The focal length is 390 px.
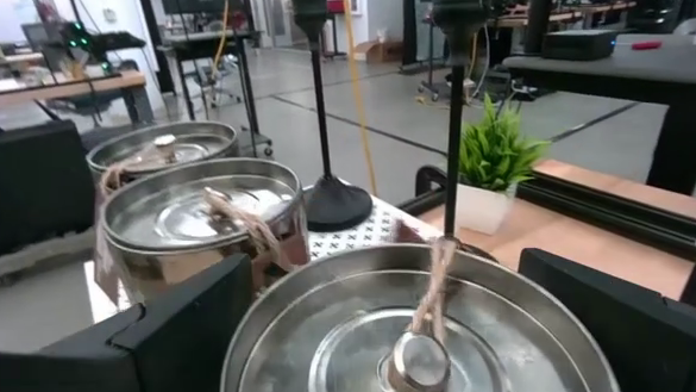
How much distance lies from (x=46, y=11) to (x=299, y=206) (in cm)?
438.8

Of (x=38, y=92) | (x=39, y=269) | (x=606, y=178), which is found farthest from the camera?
(x=38, y=92)

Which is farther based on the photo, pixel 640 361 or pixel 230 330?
pixel 230 330

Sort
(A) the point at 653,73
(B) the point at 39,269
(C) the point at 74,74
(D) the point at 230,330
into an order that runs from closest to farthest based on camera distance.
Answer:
(D) the point at 230,330
(A) the point at 653,73
(B) the point at 39,269
(C) the point at 74,74

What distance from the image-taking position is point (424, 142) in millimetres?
3303

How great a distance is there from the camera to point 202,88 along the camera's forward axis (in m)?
4.109

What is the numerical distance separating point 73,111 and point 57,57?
43.3 centimetres

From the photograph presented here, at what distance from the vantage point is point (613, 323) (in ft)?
0.243

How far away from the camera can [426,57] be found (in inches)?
206.93

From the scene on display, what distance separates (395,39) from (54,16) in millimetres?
3779

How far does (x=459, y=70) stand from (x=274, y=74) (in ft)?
17.014

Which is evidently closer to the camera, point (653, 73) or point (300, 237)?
point (300, 237)

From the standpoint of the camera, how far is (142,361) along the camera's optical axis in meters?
0.060

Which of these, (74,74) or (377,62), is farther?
(377,62)

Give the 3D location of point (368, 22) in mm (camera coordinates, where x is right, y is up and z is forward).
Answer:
(270, 2339, 5174)

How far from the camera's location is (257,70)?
5.113 meters

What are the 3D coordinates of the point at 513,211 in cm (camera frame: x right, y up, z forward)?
(25.0, -2.3, 58.2)

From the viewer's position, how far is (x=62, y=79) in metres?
3.051

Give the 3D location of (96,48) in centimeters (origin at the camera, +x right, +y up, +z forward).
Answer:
(-213.9, 125.7, 324.0)

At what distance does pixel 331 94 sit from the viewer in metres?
4.638

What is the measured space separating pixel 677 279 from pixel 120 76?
3.782 m

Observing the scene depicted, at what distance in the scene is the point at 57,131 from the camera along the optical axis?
1.953 m

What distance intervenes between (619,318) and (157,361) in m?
0.084
